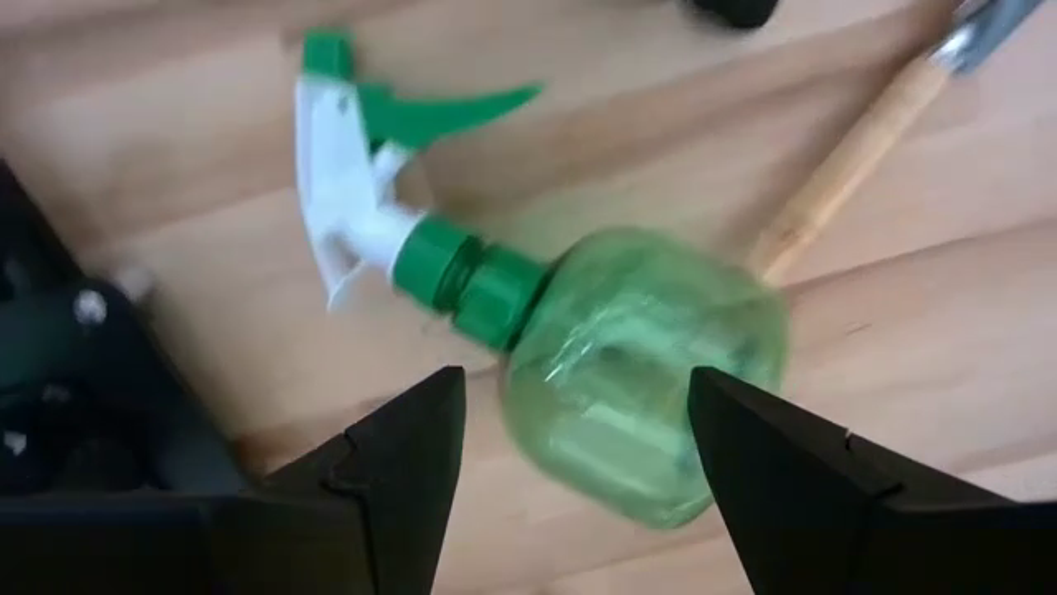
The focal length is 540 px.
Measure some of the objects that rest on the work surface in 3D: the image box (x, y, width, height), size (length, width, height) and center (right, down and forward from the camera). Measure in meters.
1. wooden handle tool: [747, 55, 206, 229]; [0.090, 0.015, 0.024]; [0.110, -0.047, 0.191] m

